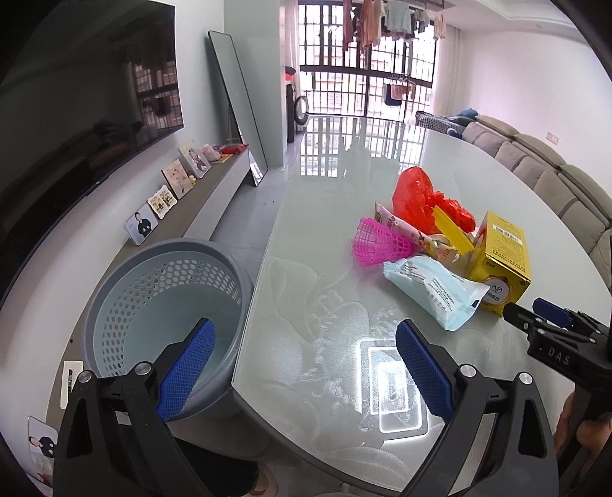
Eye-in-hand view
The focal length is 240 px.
What's the camera's distance to the snack wrapper at pixel <397, 226>, in cm? Leave out the unit.
26.9
Depth estimate for point <114, 220>, please. Answer in cm. Leave out the unit.
75.5
Compute the depth of the grey perforated basket at pixel <152, 267> in camera coordinates. Answer in cm. Leave out the unit.
32.7
